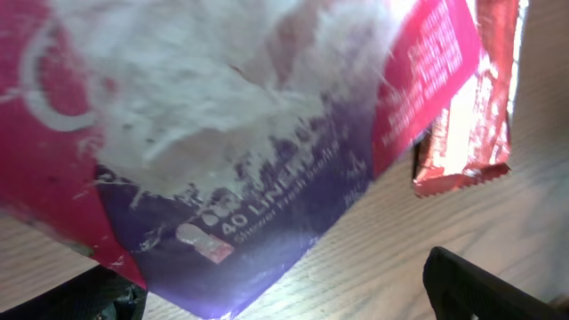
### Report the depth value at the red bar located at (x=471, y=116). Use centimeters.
13.2

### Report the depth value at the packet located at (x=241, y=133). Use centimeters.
6.1

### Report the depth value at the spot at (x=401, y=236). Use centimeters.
18.5

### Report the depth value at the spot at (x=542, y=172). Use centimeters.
22.5

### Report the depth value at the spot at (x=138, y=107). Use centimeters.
5.4

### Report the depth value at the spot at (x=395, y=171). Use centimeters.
16.6

